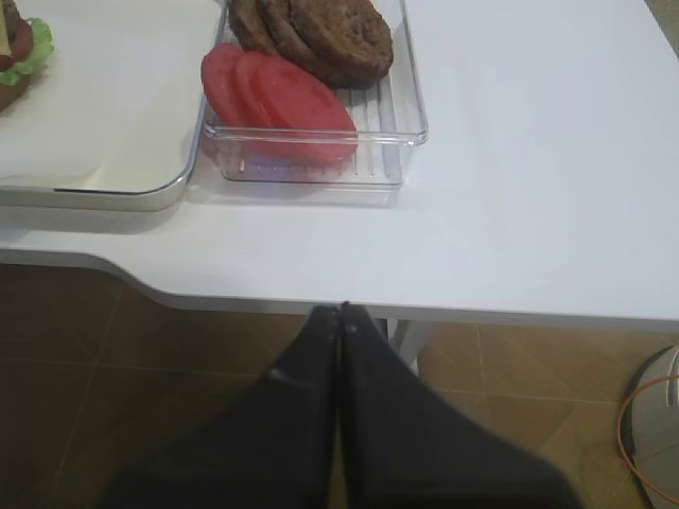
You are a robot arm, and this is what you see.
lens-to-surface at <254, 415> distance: 3 inches.
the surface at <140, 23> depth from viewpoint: 17 inches.
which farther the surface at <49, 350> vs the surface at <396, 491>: The surface at <49, 350>.
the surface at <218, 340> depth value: 43 inches.
